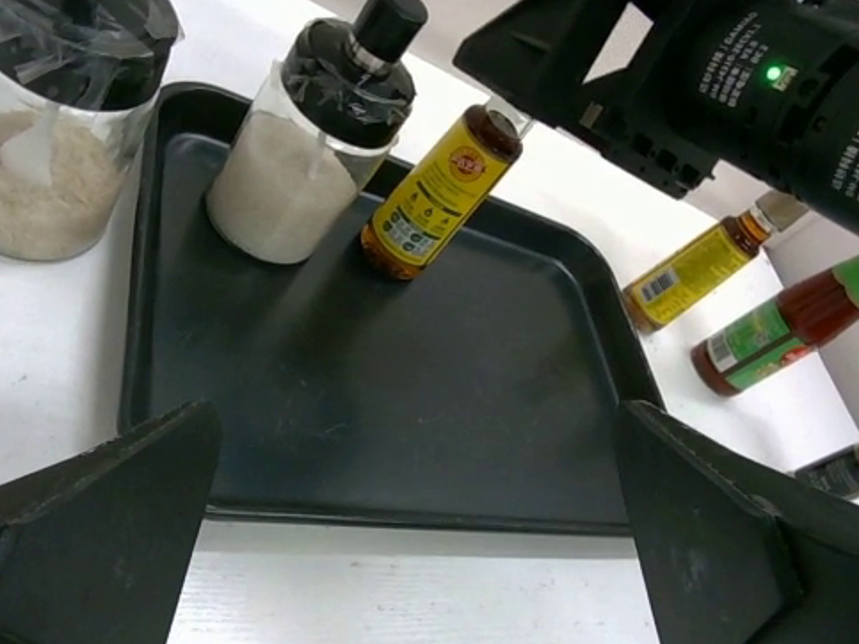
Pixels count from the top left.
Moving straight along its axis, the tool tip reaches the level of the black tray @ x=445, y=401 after 13.5 cm.
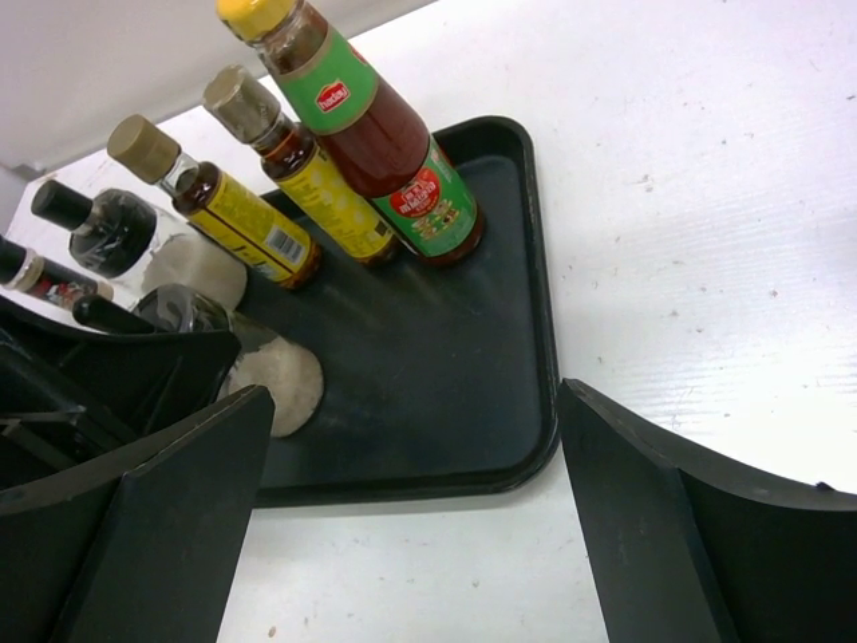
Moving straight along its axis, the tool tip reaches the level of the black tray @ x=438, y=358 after 11.0 cm.
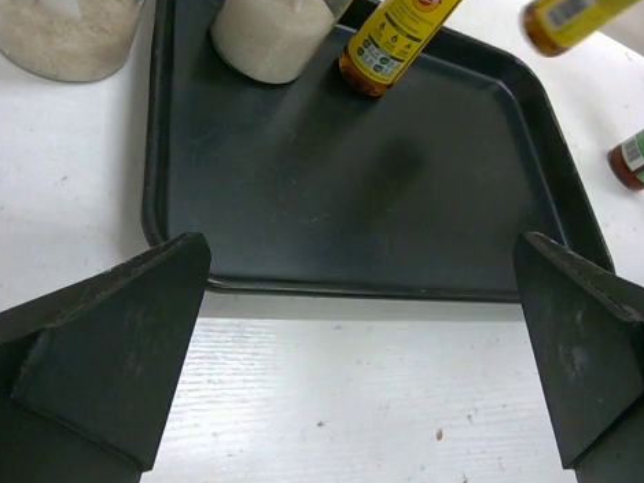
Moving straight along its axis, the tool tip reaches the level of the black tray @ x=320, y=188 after 12.1 cm.
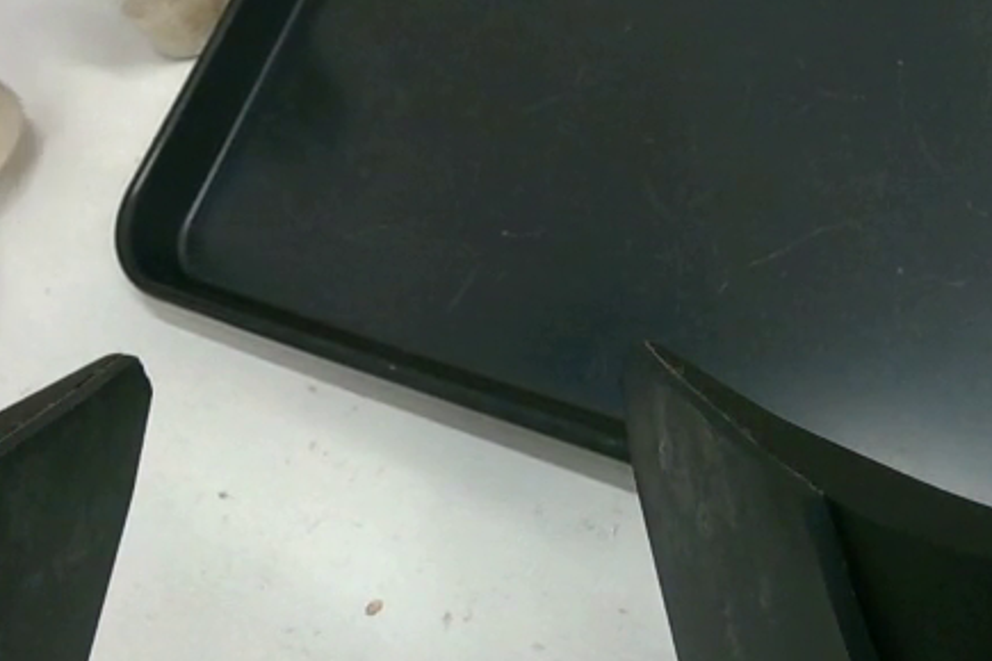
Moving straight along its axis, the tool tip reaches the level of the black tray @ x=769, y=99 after 15.5 cm.
